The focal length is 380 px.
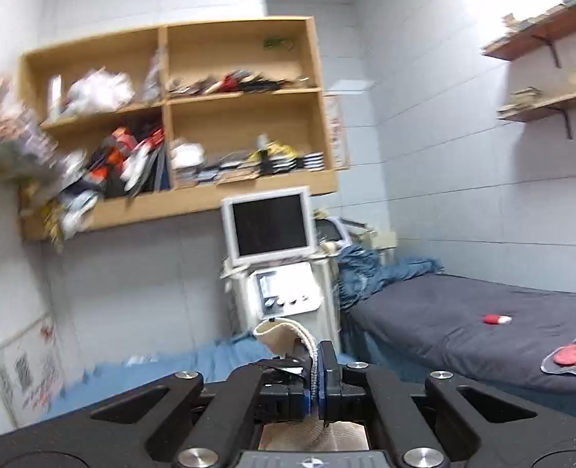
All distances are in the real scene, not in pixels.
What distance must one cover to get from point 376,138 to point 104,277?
204.8cm

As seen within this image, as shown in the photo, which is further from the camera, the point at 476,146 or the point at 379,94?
the point at 379,94

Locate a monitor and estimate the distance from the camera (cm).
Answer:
(266, 225), 154.2 cm

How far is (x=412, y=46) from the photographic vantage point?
2.101 metres

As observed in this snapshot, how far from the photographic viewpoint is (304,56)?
1.735 m

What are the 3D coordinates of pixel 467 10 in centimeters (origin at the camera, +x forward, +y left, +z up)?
(159.2, -90.2, 118.8)

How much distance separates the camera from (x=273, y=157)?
1.648m

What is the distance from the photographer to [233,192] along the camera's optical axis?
1.551 metres

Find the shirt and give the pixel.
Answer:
(282,333)

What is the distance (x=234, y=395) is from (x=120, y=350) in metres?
1.827

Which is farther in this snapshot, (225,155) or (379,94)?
(379,94)

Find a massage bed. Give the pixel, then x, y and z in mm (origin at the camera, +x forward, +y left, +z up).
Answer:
[493, 328], at (1139, -693, -316)

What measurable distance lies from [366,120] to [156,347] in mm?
2077

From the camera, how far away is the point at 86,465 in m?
0.049

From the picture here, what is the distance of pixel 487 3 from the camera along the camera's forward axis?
1.457 metres

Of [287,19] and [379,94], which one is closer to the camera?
[287,19]

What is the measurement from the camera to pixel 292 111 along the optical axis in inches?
69.51

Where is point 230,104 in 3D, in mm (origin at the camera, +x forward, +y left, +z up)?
(1587, 253, 562)

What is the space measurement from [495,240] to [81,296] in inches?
80.41

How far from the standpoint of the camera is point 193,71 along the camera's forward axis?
1647 millimetres
